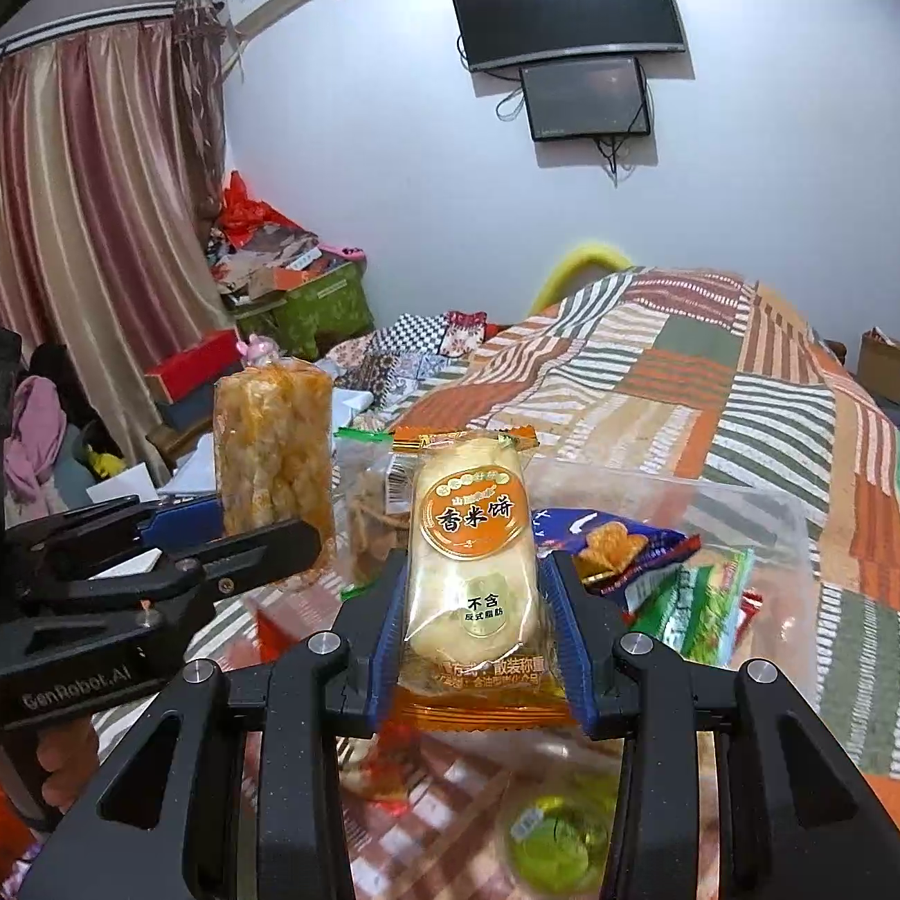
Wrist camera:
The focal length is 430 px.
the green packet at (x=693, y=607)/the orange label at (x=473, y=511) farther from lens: green packet
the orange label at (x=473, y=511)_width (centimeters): 3
